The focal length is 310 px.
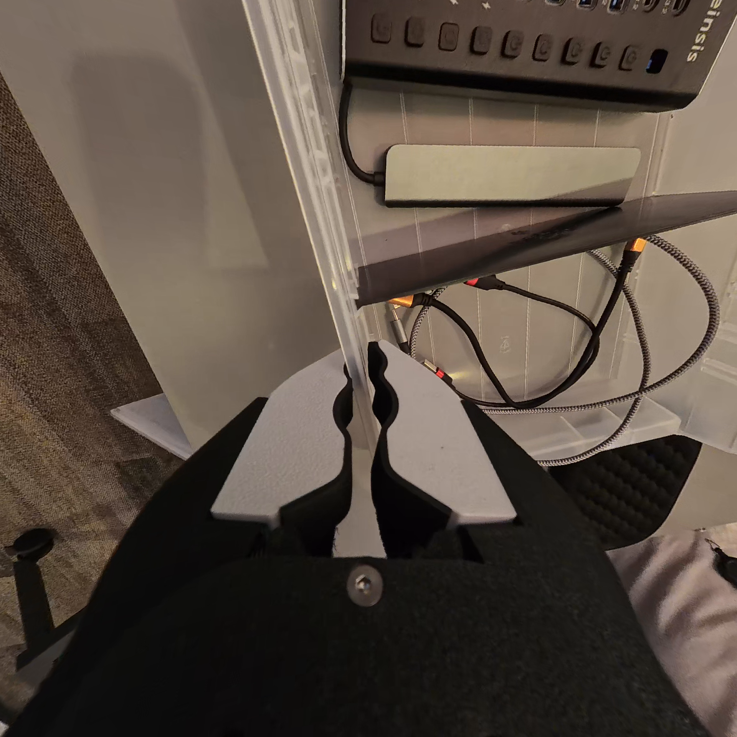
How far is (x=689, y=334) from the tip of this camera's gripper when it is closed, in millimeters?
263

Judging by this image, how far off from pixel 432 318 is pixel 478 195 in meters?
0.075

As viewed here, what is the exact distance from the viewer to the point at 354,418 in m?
0.237

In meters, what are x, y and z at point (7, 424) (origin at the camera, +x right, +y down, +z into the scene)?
(-1.168, 0.182, 1.002)

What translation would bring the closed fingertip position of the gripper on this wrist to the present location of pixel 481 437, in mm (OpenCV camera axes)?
(31, 27, -62)

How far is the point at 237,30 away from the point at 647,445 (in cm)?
38.7

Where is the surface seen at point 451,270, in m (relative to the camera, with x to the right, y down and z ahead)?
(0.037, -0.043, 0.136)

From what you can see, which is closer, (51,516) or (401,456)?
(401,456)

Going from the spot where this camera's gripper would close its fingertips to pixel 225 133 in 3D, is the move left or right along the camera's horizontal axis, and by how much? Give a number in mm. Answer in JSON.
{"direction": "left", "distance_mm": 70}

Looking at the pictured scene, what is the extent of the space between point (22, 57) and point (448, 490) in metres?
0.243

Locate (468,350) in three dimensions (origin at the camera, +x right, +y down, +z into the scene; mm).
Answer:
(72, -13, 222)

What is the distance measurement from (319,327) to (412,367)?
109 millimetres

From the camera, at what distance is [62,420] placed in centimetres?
101.4

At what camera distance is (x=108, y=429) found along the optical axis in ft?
3.430

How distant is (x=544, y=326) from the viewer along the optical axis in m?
0.220

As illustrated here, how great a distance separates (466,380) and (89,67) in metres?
0.263

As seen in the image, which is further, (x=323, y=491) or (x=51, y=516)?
(x=51, y=516)

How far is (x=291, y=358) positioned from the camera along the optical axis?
0.696ft

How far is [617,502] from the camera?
0.965 ft

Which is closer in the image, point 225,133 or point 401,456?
point 401,456

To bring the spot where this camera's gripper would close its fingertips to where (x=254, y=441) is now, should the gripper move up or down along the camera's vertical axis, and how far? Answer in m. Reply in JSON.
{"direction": "down", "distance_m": 0.027}

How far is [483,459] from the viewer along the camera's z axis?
76mm

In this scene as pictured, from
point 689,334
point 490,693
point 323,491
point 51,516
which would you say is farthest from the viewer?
point 51,516

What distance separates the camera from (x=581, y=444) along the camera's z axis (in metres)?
0.218

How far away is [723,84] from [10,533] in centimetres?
206.8

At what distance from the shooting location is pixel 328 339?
0.684 ft

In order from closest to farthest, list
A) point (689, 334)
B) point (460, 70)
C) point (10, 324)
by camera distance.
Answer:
1. point (460, 70)
2. point (689, 334)
3. point (10, 324)
